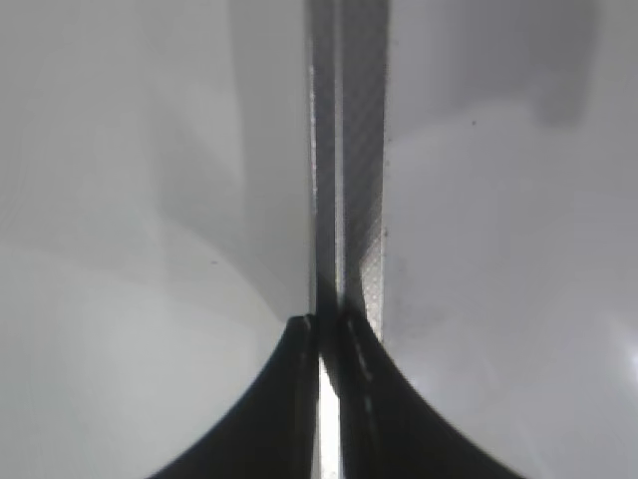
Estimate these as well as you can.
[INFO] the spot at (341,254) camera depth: 12.0 cm.
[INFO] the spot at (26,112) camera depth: 10.6 cm.
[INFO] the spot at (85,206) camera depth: 11.4 cm.
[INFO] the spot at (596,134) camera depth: 11.3 cm.
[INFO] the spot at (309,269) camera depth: 12.2 cm.
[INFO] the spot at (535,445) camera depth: 14.5 cm.
